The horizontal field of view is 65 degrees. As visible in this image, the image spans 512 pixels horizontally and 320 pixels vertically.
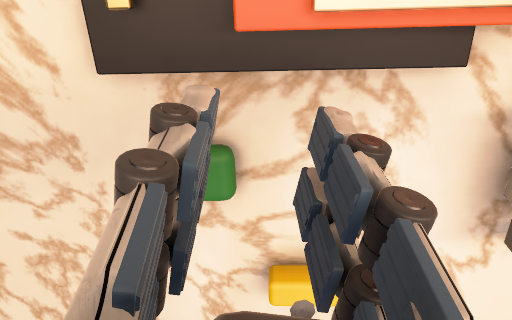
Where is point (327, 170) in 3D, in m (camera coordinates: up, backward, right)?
(-0.004, -0.141, 0.025)

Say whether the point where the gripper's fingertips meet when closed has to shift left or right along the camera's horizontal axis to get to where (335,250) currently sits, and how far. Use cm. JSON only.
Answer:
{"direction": "right", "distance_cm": 2.3}

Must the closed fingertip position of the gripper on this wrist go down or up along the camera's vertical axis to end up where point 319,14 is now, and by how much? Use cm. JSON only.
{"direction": "up", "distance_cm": 8.6}

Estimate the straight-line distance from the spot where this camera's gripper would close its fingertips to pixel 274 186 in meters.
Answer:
0.197

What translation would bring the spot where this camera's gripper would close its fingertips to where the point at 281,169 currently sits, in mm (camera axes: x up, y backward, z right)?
(-3, -187, 20)

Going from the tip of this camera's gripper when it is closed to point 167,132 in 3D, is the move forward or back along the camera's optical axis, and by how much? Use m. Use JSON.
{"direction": "back", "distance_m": 0.034}

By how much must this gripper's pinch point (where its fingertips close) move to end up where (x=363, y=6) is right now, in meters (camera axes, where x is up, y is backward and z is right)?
(0.087, -0.062, 0.055)

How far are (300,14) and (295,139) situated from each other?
12.1 cm

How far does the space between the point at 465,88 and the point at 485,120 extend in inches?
1.30

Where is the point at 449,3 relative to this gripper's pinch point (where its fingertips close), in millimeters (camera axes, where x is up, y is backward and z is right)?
(87, -60, 100)

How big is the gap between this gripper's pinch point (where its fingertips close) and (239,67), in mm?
148

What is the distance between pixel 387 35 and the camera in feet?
0.873

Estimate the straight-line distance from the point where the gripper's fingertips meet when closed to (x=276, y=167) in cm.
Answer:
18.7

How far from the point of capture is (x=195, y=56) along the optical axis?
27.7 centimetres

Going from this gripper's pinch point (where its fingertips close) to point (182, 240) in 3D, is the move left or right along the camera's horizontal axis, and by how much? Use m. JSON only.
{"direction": "left", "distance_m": 0.023}

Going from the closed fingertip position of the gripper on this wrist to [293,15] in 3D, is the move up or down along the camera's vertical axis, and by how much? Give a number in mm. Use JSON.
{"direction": "up", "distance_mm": 85}

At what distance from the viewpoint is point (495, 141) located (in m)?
0.318

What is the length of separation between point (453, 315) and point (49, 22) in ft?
1.022

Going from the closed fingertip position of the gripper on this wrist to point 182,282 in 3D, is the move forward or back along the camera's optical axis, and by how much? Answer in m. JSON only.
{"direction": "back", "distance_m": 0.030}

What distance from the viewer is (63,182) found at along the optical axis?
35.1 centimetres
